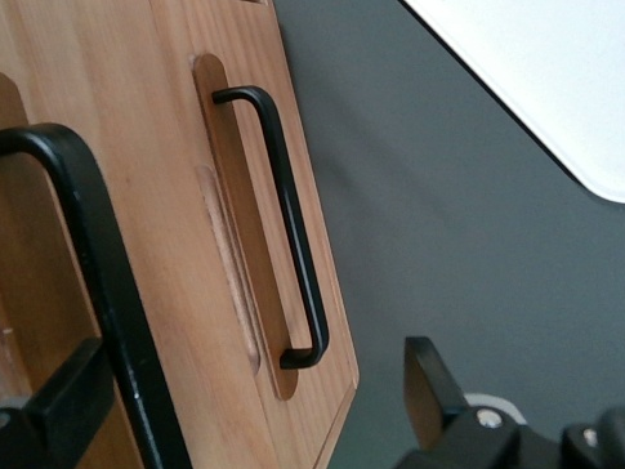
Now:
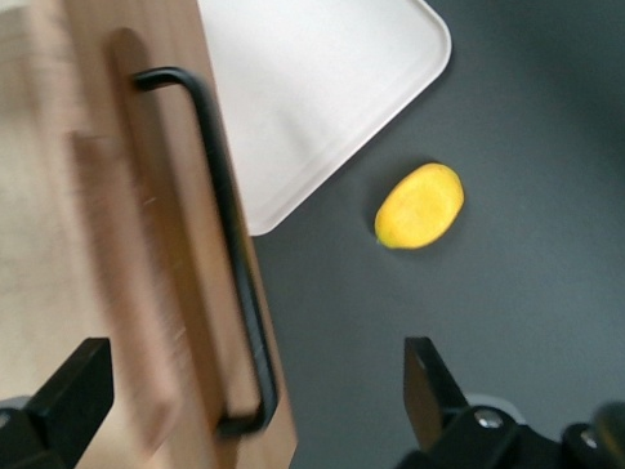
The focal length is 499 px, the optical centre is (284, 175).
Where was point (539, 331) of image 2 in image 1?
out of view
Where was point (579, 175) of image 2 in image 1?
out of view
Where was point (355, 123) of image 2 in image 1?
out of view
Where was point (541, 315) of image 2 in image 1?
out of view
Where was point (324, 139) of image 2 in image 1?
out of view
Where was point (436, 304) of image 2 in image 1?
out of view
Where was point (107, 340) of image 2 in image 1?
on the gripper
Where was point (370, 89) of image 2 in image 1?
out of view
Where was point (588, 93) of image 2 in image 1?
out of view
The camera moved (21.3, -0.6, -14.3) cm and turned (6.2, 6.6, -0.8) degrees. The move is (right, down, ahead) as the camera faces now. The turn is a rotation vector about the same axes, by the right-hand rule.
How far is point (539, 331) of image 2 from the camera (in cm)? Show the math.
Match in image 1: out of view, so can't triangulate
Depth by eye ~ 43.0 cm
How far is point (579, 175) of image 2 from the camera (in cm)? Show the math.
Match in image 1: out of view, so can't triangulate
Depth by eye ~ 40.6 cm
